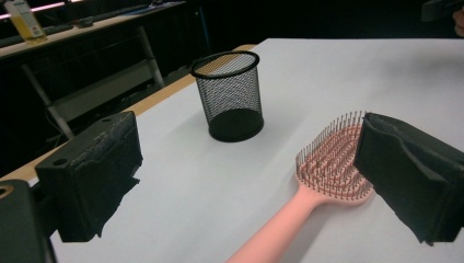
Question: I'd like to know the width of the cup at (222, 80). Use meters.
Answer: Probably around 0.076 meters.

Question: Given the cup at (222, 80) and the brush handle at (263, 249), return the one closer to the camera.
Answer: The brush handle is nearer the lens.

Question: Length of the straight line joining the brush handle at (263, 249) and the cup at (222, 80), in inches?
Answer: It's about 7.1 inches.

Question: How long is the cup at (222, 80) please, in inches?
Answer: Approximately 5.0 inches.

